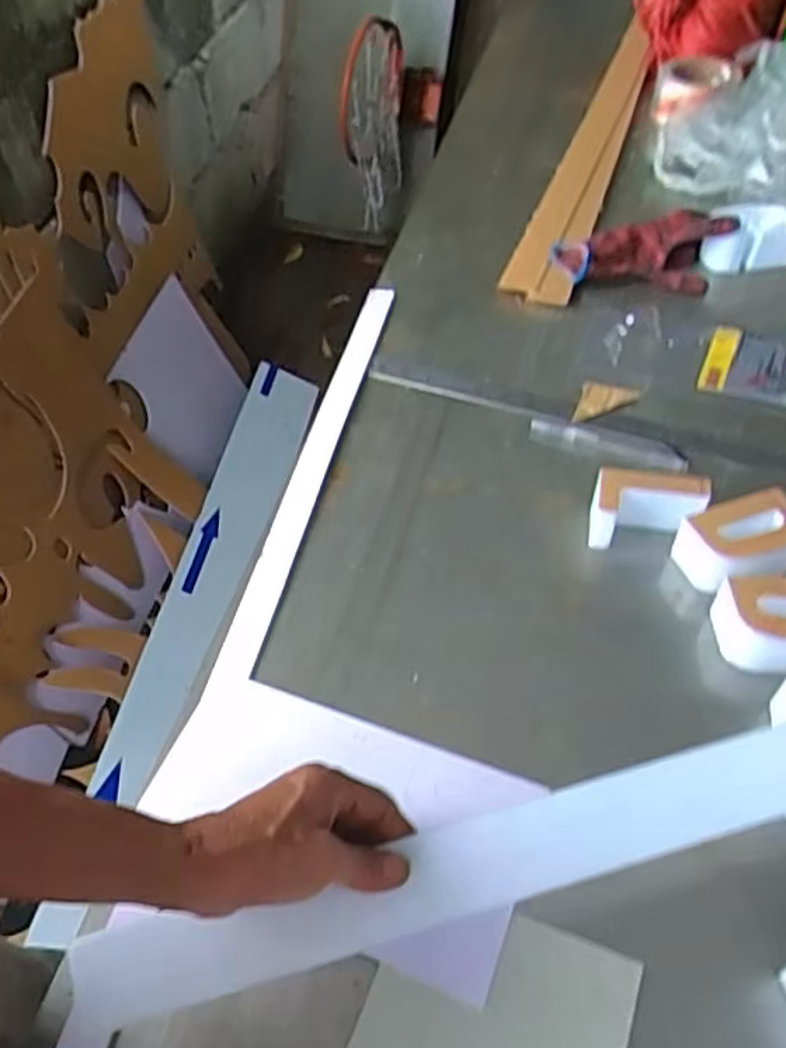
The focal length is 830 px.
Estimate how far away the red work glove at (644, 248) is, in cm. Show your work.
Opposite edges: (552, 260), (737, 223)
Real size ≈ 19.9 cm
Size in pixels = √((737 - 552)² + (260 - 223)²) = 189 px
Distance = focal length × real size / size in pixels = 830 × 19.9 / 189 = 87.4 cm
